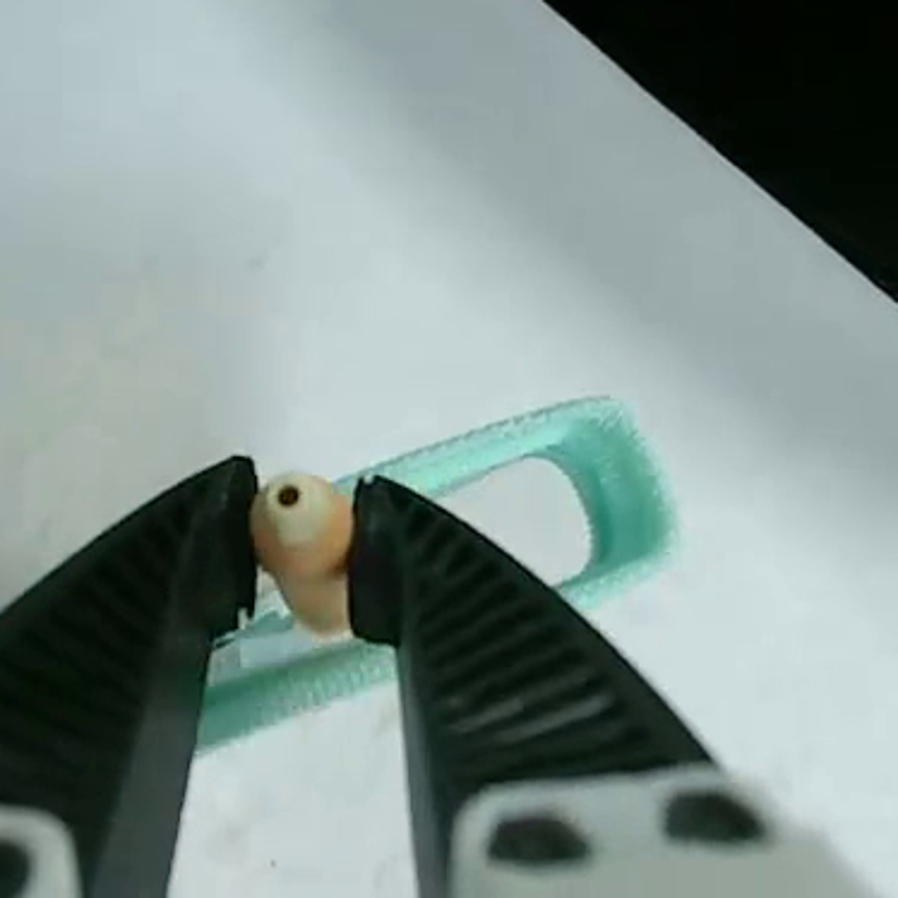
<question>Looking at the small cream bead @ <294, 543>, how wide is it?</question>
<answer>1.1 cm</answer>
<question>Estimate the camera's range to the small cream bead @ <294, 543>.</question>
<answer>13.0 cm</answer>
